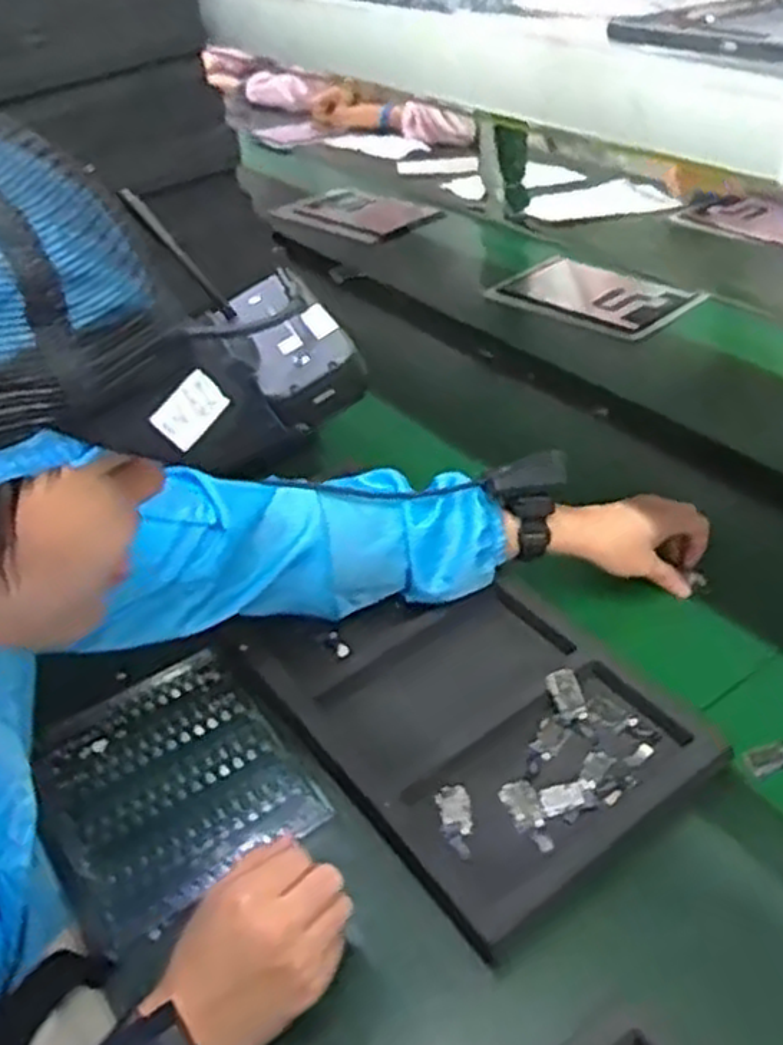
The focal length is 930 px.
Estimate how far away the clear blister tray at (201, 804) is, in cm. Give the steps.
Endpoints: (75, 912), (304, 758)
Actual size ≈ 20.9 cm
Size in pixels = √((304 − 75)² + (912 − 758)²) = 276 px
Depth = focal length × actual size ÷ size in pixels = 930 × 20.9 ÷ 276 = 70.4 cm
